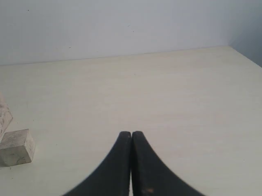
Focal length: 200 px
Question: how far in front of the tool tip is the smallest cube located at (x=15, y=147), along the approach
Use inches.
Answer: 6.3 inches more.

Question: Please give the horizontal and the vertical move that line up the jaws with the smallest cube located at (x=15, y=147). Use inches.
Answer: Shift it 6.8 inches to the left and 4.5 inches down.

